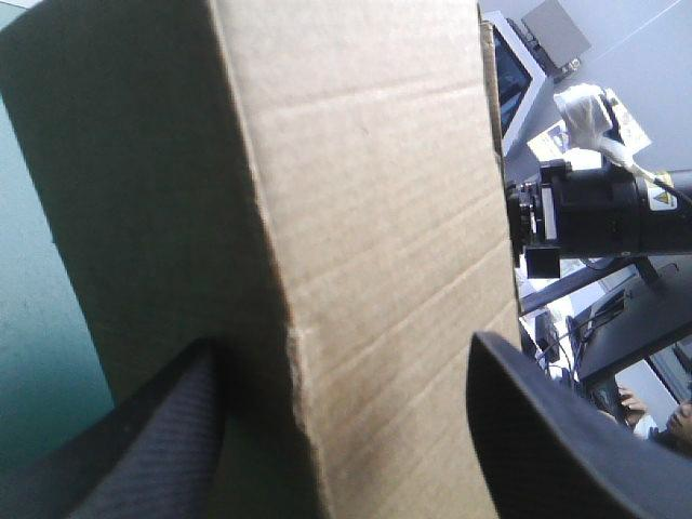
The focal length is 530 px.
Please give the three-axis offset from the jaws to the box @ 368,162. The end effector reaches the box @ 368,162 with its fingertips after moving 0.005 metres right, 0.043 metres up and 0.024 metres forward.
